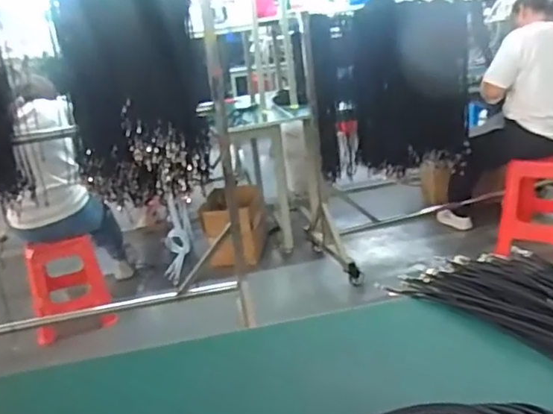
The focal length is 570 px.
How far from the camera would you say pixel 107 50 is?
1727 millimetres

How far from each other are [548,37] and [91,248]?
2156mm

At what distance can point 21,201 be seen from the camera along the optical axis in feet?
6.431

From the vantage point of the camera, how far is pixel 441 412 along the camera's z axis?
48.7cm

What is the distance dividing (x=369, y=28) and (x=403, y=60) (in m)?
0.217

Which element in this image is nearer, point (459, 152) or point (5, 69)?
point (5, 69)

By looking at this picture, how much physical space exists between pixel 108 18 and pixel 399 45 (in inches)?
54.07

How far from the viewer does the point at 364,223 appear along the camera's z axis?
283.8 centimetres

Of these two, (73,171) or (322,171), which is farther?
(322,171)

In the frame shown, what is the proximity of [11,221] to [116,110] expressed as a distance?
782mm

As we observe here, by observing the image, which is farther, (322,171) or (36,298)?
(322,171)

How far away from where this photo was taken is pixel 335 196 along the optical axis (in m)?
2.695

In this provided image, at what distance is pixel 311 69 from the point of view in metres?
2.453

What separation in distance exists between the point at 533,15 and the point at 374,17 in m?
0.731

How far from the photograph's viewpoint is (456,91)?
2.662 m

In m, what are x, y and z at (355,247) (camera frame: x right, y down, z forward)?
(0.397, 0.204, 2.907)

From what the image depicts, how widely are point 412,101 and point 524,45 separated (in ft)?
1.642

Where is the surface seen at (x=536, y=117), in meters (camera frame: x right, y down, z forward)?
(1.115, -0.385, 2.487)

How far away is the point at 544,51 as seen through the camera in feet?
7.819

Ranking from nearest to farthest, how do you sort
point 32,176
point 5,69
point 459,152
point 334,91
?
point 32,176 → point 5,69 → point 334,91 → point 459,152

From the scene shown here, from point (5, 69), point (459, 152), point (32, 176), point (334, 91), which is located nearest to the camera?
point (32, 176)

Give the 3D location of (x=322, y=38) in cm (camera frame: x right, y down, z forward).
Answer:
(19.4, -71.9, 242.3)

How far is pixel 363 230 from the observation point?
2875 millimetres
